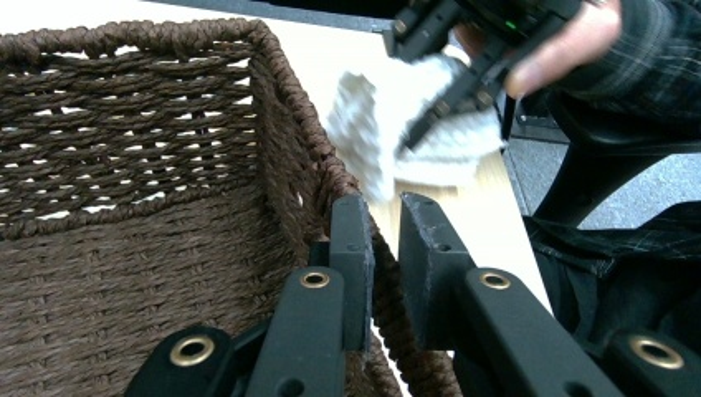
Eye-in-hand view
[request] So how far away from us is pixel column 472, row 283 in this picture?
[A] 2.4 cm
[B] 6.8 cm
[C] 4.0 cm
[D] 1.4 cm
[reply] [B] 6.8 cm
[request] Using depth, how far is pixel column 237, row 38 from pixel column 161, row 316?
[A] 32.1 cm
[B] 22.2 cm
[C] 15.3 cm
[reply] [C] 15.3 cm
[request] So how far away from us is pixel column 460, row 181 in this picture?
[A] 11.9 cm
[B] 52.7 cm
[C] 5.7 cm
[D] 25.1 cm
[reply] [D] 25.1 cm
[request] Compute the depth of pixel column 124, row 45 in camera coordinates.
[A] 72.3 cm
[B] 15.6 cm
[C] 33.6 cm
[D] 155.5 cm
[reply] [B] 15.6 cm
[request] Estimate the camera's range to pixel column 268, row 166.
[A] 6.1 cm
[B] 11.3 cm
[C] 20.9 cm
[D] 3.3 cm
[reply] [C] 20.9 cm
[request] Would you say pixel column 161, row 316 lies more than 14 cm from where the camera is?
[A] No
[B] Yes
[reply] [B] Yes
